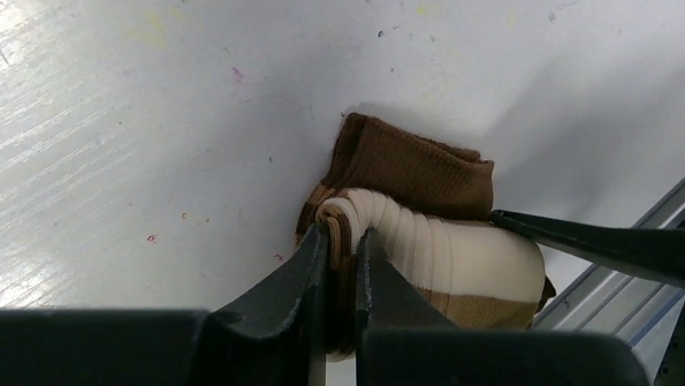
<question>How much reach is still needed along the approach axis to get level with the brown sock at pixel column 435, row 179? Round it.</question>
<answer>Around 3cm to go.</answer>
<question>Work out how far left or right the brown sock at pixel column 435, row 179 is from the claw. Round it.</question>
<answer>About 3cm right, I think.</answer>
